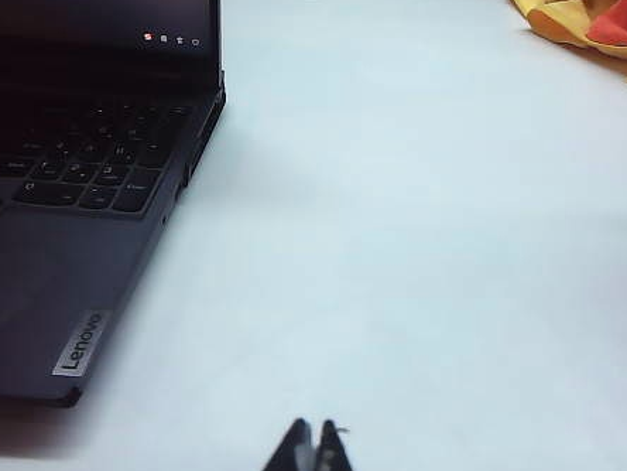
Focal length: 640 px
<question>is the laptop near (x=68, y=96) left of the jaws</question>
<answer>Yes.</answer>
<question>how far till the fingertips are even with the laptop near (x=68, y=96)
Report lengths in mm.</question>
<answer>290</answer>
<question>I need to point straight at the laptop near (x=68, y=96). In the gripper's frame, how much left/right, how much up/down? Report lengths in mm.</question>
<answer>left 179, then down 83</answer>
